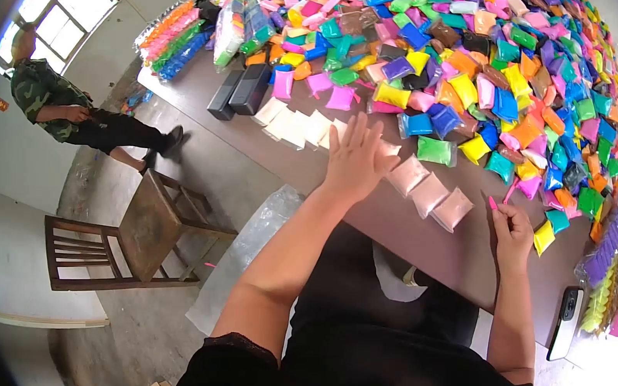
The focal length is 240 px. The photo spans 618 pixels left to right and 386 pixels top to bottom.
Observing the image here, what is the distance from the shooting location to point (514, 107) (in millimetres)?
299

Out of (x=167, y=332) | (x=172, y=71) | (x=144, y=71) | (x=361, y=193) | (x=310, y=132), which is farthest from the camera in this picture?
(x=167, y=332)

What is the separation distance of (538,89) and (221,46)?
79.4cm

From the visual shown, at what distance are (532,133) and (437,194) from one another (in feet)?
0.796

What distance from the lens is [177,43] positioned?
2.145 feet

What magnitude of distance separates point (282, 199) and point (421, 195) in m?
0.690

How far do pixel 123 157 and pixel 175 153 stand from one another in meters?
0.412

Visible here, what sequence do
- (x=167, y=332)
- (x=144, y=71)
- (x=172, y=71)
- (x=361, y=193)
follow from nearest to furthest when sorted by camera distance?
1. (x=361, y=193)
2. (x=172, y=71)
3. (x=144, y=71)
4. (x=167, y=332)

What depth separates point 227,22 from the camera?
1.814ft

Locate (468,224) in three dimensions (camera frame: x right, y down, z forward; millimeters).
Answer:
(275, 53, 344)

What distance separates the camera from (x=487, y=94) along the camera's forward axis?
1.060 feet

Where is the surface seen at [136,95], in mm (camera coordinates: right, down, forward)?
(-1760, -974, 1777)

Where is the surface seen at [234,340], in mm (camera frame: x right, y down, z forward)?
(-84, 156, 210)

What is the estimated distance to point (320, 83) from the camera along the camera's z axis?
484 mm

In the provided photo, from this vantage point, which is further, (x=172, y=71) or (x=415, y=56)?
(x=172, y=71)

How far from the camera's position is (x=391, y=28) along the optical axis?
415mm

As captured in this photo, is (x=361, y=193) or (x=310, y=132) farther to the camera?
(x=310, y=132)

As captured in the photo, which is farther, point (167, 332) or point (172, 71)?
point (167, 332)

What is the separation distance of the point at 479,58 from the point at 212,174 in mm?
1361

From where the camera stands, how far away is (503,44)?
0.277 meters

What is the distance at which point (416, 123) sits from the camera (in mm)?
409

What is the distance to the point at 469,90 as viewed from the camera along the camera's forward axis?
1.140 ft

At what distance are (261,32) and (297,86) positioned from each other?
20.9cm
